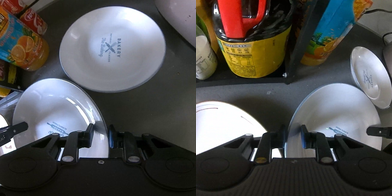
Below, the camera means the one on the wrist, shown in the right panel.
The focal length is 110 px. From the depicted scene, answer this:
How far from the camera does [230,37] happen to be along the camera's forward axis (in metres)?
0.085

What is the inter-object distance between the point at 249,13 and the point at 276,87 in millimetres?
135

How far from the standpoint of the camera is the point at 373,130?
0.173 metres

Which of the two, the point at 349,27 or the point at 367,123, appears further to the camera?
the point at 367,123

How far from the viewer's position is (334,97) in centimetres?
18.8

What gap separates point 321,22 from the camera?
4.69 inches

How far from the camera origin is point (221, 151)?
59 mm

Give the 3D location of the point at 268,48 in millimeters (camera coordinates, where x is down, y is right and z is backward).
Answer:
(-55, -28, -115)

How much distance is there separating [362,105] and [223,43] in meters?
0.250

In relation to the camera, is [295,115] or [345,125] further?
[345,125]

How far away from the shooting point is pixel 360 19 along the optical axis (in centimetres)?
26.3

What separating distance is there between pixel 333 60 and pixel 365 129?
17.2 cm

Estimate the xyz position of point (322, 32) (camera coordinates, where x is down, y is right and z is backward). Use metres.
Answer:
(-0.091, 0.039, -0.134)

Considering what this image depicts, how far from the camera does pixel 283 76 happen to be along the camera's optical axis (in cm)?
18.0

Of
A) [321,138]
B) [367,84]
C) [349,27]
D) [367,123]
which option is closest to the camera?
[321,138]

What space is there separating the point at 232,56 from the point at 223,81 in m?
0.073

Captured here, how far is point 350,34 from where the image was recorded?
30.7 cm

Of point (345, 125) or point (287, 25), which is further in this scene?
point (345, 125)

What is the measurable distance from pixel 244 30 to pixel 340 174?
0.424ft

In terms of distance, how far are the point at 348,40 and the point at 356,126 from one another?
0.262 meters

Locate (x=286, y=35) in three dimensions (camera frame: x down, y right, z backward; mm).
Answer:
(-75, -9, -119)

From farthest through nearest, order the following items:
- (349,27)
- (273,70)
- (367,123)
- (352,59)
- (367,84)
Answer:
(367,84)
(352,59)
(367,123)
(273,70)
(349,27)

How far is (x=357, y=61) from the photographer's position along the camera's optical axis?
255 mm
